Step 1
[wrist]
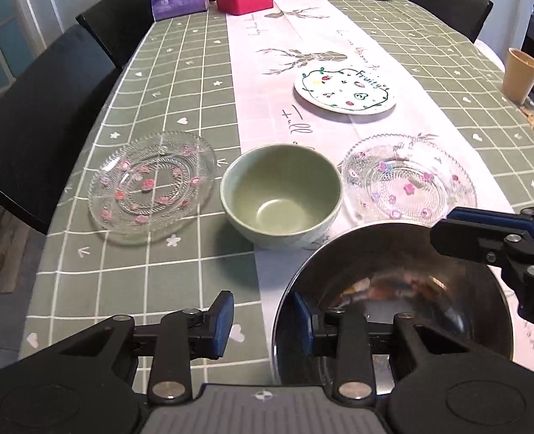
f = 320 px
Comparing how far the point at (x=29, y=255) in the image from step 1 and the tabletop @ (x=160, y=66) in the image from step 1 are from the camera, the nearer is the tabletop @ (x=160, y=66) in the image from step 1.
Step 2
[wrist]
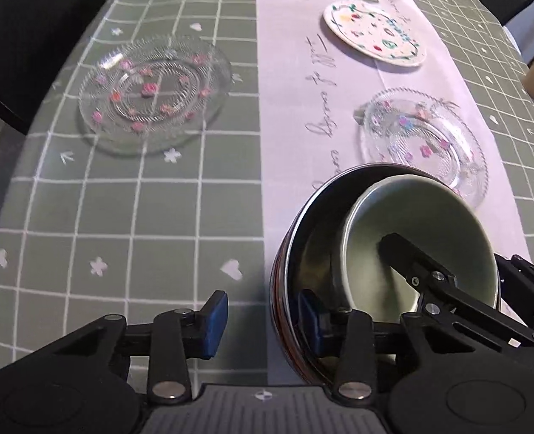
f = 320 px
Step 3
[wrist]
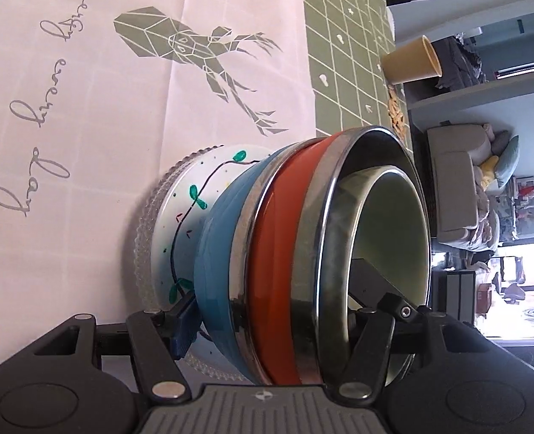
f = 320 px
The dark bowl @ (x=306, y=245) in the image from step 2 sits 164 millimetres from the camera.
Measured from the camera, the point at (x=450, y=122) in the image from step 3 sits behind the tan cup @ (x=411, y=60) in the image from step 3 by 1904 millimetres.
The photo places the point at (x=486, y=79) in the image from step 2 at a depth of 384 millimetres.
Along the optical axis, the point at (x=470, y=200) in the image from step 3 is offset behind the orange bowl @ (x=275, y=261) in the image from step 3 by 2074 millimetres.
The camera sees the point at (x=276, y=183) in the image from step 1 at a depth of 296 millimetres.
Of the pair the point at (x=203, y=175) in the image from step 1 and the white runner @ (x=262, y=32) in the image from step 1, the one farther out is the white runner @ (x=262, y=32) in the image from step 1.
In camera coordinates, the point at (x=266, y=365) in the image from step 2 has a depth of 202 millimetres.
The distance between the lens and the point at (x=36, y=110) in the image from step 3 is 138 millimetres.
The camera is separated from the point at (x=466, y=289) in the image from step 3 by 2457 millimetres.
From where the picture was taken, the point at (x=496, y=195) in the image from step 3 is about 3400 millimetres away.
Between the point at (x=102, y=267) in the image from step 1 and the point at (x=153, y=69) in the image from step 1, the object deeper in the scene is the point at (x=153, y=69) in the image from step 1.
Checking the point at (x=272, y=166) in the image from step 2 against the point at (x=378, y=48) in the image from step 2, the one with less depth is the point at (x=272, y=166) in the image from step 2.
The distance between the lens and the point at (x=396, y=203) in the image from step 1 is 300 millimetres.
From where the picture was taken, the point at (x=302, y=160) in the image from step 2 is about 269 millimetres away.
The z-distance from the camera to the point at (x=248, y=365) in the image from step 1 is 220 millimetres.
